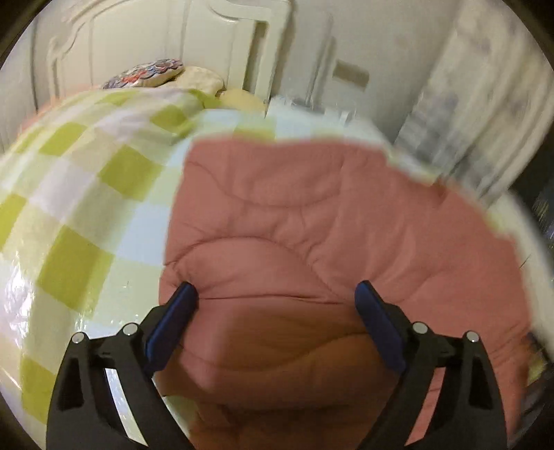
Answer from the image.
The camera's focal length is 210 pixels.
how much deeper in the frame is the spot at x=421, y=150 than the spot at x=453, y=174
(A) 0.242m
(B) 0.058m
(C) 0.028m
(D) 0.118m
(D)
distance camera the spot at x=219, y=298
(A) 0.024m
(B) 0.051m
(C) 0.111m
(C)
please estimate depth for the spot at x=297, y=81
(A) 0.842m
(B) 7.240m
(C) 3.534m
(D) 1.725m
(A)
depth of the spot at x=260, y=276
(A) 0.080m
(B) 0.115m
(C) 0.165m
(B)
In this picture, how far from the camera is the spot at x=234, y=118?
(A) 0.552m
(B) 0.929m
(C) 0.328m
(C)
